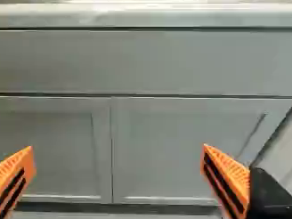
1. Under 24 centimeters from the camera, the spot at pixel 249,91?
Nope.
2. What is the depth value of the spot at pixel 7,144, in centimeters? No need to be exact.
About 60 centimeters.
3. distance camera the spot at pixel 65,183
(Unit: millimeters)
About 733 millimeters.
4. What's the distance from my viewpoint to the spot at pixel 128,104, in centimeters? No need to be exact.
About 54 centimeters.
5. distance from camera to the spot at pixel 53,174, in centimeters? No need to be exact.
About 70 centimeters.
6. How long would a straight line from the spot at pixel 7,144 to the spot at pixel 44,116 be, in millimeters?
About 178 millimeters.
